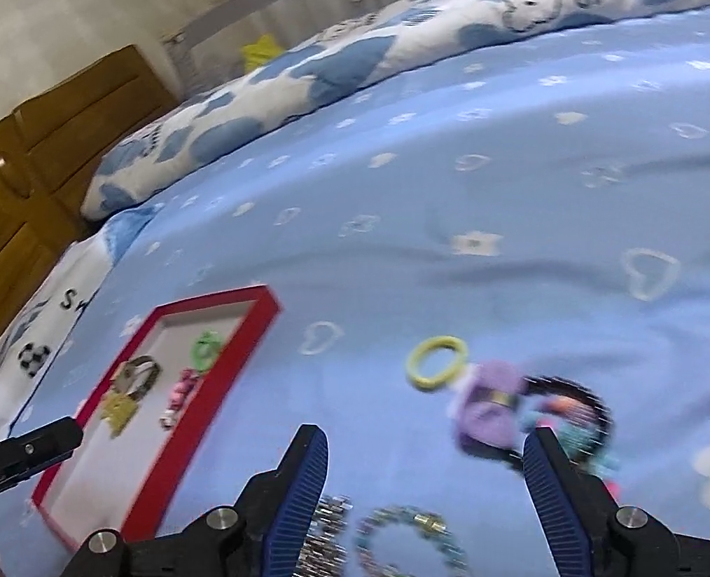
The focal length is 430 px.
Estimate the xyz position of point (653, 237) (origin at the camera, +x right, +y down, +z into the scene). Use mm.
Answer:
(204, -40, 245)

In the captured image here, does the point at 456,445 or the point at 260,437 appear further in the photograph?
the point at 260,437

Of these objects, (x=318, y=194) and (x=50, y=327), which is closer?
(x=318, y=194)

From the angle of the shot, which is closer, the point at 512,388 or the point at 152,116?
the point at 512,388

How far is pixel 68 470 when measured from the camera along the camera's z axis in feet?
1.18

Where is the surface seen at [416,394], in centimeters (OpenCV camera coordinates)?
(3.6, 6.2, 24.6)

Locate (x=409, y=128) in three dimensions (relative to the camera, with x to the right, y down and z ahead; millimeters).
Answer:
(74, -234, 597)

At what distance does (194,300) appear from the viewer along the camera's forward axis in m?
0.45

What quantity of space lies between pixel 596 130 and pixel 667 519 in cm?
39.8

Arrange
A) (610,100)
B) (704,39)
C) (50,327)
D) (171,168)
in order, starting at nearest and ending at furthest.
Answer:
(610,100), (704,39), (50,327), (171,168)

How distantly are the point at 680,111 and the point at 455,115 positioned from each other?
0.31 metres

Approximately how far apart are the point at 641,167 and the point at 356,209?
0.30m

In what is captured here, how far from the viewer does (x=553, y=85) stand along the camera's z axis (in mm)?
523

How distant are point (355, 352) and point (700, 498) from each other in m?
0.23

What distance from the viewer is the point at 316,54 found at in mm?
1026

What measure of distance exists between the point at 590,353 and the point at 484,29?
882 millimetres

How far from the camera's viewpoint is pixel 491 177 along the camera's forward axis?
39.9 cm

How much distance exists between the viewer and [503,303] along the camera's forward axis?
0.27m

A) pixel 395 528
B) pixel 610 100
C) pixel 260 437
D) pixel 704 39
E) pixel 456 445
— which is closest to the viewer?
pixel 395 528

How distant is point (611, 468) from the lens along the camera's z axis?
153mm

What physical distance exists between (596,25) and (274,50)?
1.21 meters

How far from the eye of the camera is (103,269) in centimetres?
83.3

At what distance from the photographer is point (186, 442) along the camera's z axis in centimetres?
28.9
